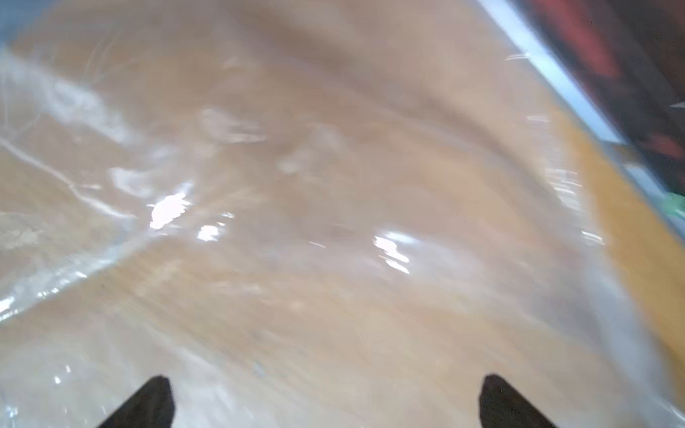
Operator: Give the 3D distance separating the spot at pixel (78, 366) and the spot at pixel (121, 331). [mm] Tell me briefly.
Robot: 24 millimeters
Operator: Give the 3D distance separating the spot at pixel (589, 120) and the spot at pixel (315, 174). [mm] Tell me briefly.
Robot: 296 millimeters
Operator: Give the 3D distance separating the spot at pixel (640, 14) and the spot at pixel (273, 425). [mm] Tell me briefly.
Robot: 365 millimeters
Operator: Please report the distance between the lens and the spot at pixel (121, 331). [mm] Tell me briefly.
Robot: Somewhere near 169 millimeters.
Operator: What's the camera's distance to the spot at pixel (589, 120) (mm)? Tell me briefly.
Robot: Around 349 millimeters.
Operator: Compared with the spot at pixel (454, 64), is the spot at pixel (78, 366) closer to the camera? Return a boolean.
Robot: true
